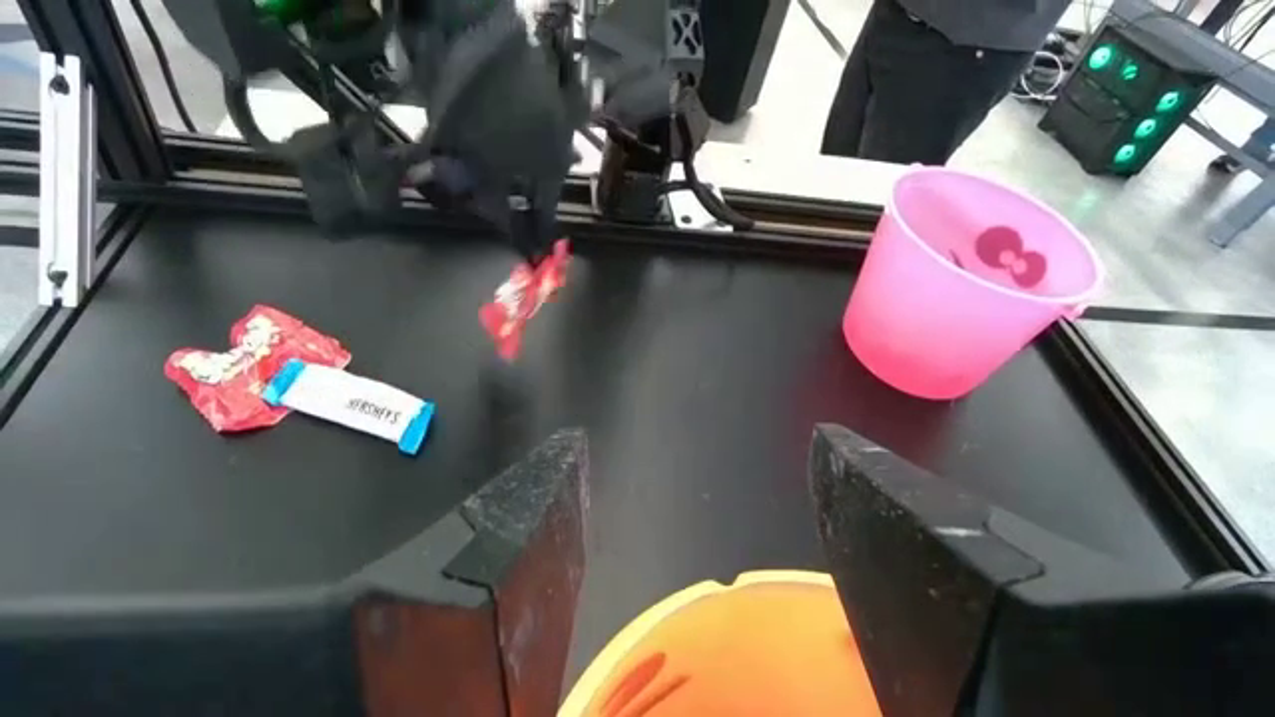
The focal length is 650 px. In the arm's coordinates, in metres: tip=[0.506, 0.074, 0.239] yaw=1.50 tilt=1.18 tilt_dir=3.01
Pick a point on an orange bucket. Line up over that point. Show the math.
Orange bucket: pixel (742, 650)
Where the gripper would land: (616, 688)
Gap right in the picture ≈ 0.050 m
Gap up in the picture ≈ 0.030 m
Picture right, in the arm's axes = (cos(yaw), sin(yaw)) = (cos(1.50), sin(1.50)) = (0.071, 0.997)
Picture up, in the arm's axes = (-sin(yaw), cos(yaw)) = (-0.997, 0.071)
Move = gap right × picture right + gap up × picture up = 0.050 × (0.071, 0.997) + 0.030 × (-0.997, 0.071) = (-0.026, 0.052) m
Goal = tip + move = (0.506, 0.074) + (-0.026, 0.052) = (0.480, 0.126) m
Distance to move = √((-0.026)² + 0.052²) = 0.058 m
Lined up before moving (within 0.02 m)? 0.058 ≥ 0.02, so no
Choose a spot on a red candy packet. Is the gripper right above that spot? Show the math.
Red candy packet: pixel (224, 379)
Where the gripper would land: (616, 688)
Gap right in the picture ≈ -0.212 m
Gap up in the picture ≈ 0.184 m
Picture right, in the arm's axes = (cos(yaw), sin(yaw)) = (cos(1.50), sin(1.50)) = (0.071, 0.997)
Picture up, in the arm's axes = (-sin(yaw), cos(yaw)) = (-0.997, 0.071)
Move = gap right × picture right + gap up × picture up = -0.212 × (0.071, 0.997) + 0.184 × (-0.997, 0.071) = (-0.199, -0.198) m
Goal = tip + move = (0.506, 0.074) + (-0.199, -0.198) = (0.307, -0.124) m
Distance to move = √((-0.199)² + (-0.198)²) = 0.281 m
Lined up (within 0.02 m)? 0.281 ≥ 0.02, so no
